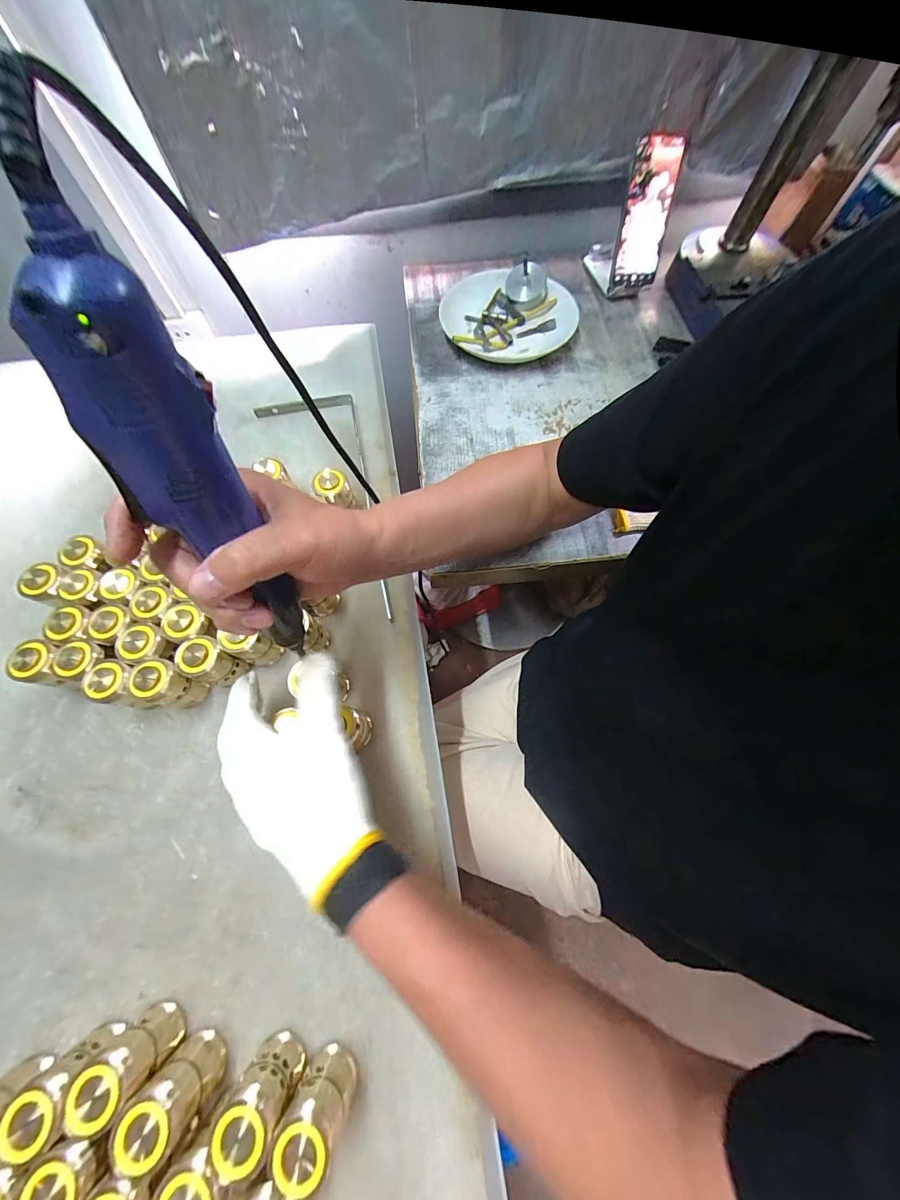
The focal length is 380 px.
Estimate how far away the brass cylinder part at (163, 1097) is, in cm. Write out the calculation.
Opposite edges: (219, 1034), (118, 1177)
Physical span parallel to the image plane ~ 12.1 cm
Span in the image = sqrt((219 - 118)**2 + (1177 - 1034)**2) = 175 px
Depth = focal length * physical span / span in the image = 380 * 12.1 / 175 = 26.3 cm
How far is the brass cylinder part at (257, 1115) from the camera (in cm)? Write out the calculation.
Opposite edges: (294, 1034), (227, 1199)
Physical span parallel to the image plane ~ 12.3 cm
Span in the image = sqrt((294 - 227)**2 + (1199 - 1034)**2) = 178 px
Depth = focal length * physical span / span in the image = 380 * 12.3 / 178 = 26.3 cm
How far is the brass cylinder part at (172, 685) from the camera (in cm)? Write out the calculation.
Opposite edges: (126, 686), (209, 686)
Physical span parallel to the image plane ~ 7.8 cm
Span in the image = 209 - 126 = 83 px
Depth = focal length * physical span / span in the image = 380 * 7.8 / 83 = 35.7 cm
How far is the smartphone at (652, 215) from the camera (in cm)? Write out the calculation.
Opposite edges: (665, 132), (626, 296)
Physical span parallel to the image plane ~ 23.5 cm
Span in the image = sqrt((665 - 626)**2 + (296 - 132)**2) = 169 px
Depth = focal length * physical span / span in the image = 380 * 23.5 / 169 = 52.8 cm
